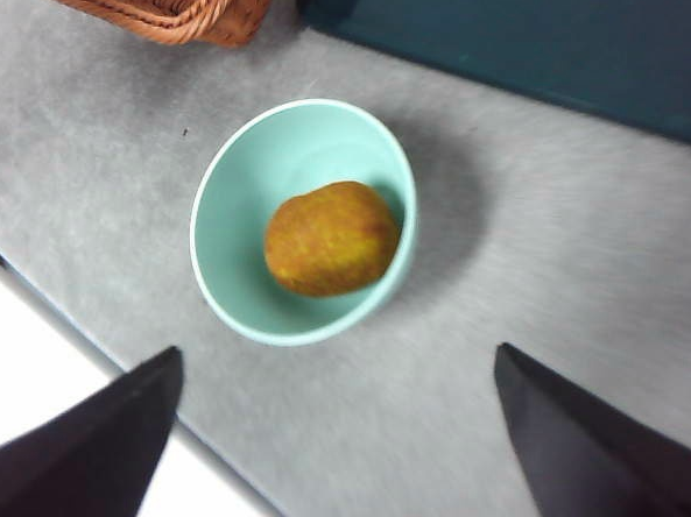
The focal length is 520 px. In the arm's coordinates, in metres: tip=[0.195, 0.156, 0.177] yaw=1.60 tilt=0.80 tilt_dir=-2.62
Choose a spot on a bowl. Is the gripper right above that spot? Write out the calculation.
Bowl: pixel (234, 209)
Going straight down, the gripper lands at: (474, 387)
Gap right in the image ≈ -0.119 m
Gap up in the image ≈ 0.098 m
Image right, in the arm's axes = (cos(yaw), sin(yaw)) = (cos(1.60), sin(1.60)) = (-0.029, 1.000)
Image up, in the arm's axes = (-sin(yaw), cos(yaw)) = (-1.000, -0.029)
Move = gap right * image right + gap up * image up = -0.119 * (-0.029, 1.000) + 0.098 * (-1.000, -0.029) = (-0.095, -0.122) m
Target = tip + move = (0.195, 0.156) + (-0.095, -0.122) = (0.100, 0.034) m
Distance to move = sqrt((-0.095)^2 + (-0.122)^2) = 0.155 m
Lined up (within 0.02 m)? 0.155 >= 0.02, so no
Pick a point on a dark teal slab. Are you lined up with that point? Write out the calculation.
Dark teal slab: pixel (515, 29)
Going straight down, the gripper lands at: (474, 387)
Gap right in the image ≈ 0.038 m
Gap up in the image ≈ 0.185 m
Image right, in the arm's axes = (cos(yaw), sin(yaw)) = (cos(1.60), sin(1.60)) = (-0.029, 1.000)
Image up, in the arm's axes = (-sin(yaw), cos(yaw)) = (-1.000, -0.029)
Move = gap right * image right + gap up * image up = 0.038 * (-0.029, 1.000) + 0.185 * (-1.000, -0.029) = (-0.186, 0.033) m
Target = tip + move = (0.195, 0.156) + (-0.186, 0.033) = (0.009, 0.189) m
Distance to move = sqrt((-0.186)^2 + 0.033^2) = 0.189 m
Lined up (within 0.02 m)? 0.189 >= 0.02, so no
